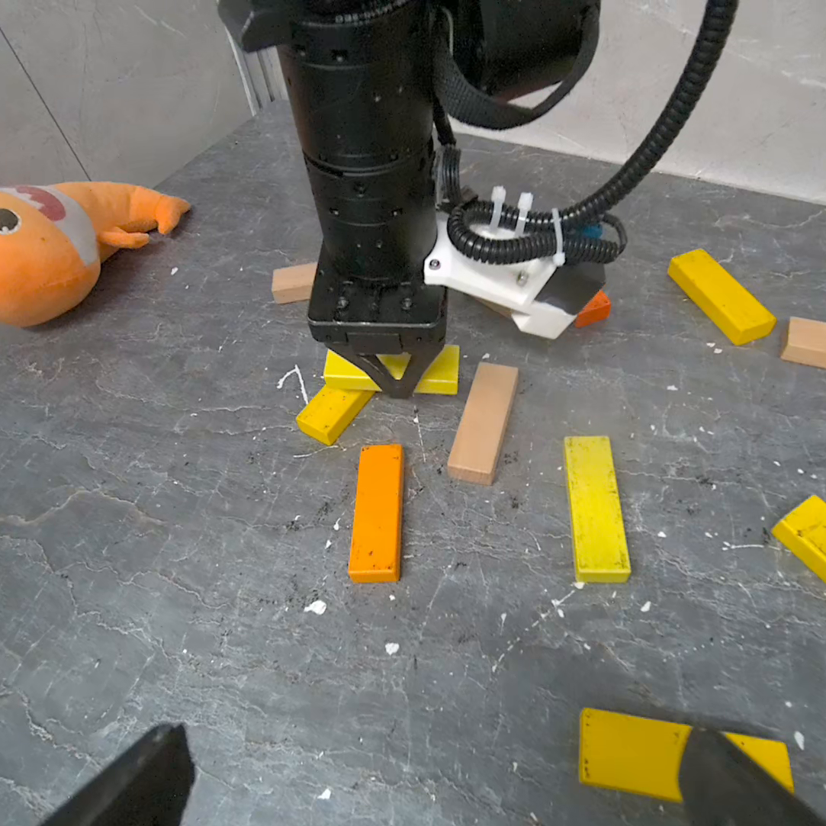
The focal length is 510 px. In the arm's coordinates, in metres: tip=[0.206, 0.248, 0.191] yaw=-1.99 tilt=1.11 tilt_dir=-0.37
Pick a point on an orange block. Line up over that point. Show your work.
Orange block: pixel (374, 564)
Where the gripper would land: (479, 823)
Error right in the picture ≈ -0.057 m
Error up in the picture ≈ 0.118 m
Picture right, in the arm's axes = (cos(yaw), sin(yaw)) = (cos(-1.99), sin(-1.99)) = (-0.407, -0.913)
Picture up, in the arm's axes = (-sin(yaw), cos(yaw)) = (0.913, -0.407)
Move = error right × picture right + error up × picture up = -0.057 × (-0.407, -0.913) + 0.118 × (0.913, -0.407) = (0.131, 0.004) m
Target = tip + move = (0.206, 0.248) + (0.131, 0.004) = (0.337, 0.252) m
Distance to move = √(0.131² + 0.004²) = 0.131 m
Lined up before the move (within 0.02 m)? 0.131 ≥ 0.02, so no
